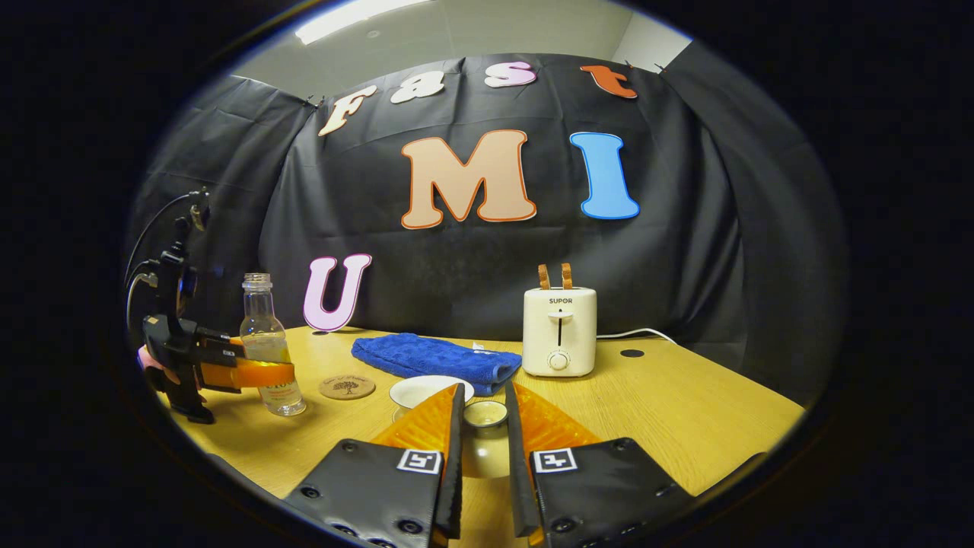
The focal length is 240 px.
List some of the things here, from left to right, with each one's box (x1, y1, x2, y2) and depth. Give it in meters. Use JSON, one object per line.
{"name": "pink letter U", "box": [304, 253, 371, 332], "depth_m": 0.723}
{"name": "round wooden coaster", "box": [319, 375, 375, 400], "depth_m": 0.310}
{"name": "blue towel", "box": [352, 333, 521, 397], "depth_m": 0.428}
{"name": "white bowl", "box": [390, 375, 474, 409], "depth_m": 0.233}
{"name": "beige letter M", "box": [402, 129, 536, 229], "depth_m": 0.638}
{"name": "white toaster", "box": [522, 287, 597, 377], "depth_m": 0.384}
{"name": "blue letter I", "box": [570, 132, 639, 219], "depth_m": 0.582}

